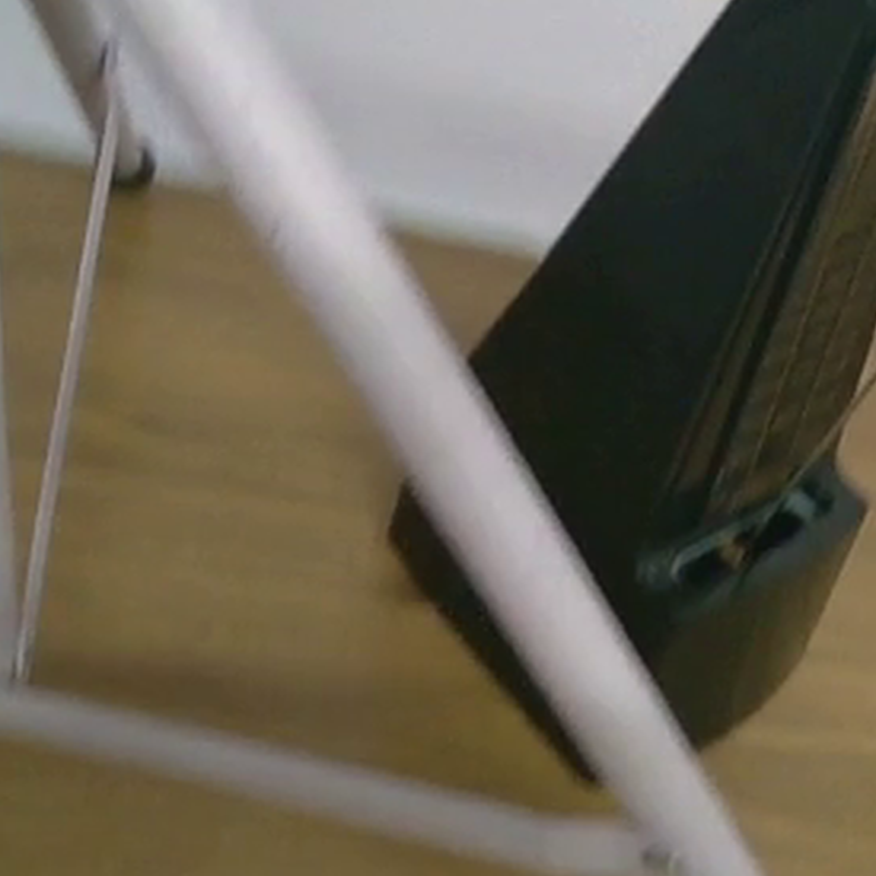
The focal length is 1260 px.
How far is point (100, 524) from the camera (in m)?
0.343
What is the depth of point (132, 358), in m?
0.387
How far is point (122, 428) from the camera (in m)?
0.367
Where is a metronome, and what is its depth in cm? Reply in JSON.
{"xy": [670, 367], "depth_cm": 26.9}
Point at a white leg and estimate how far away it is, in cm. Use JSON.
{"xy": [189, 17], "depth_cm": 13.4}
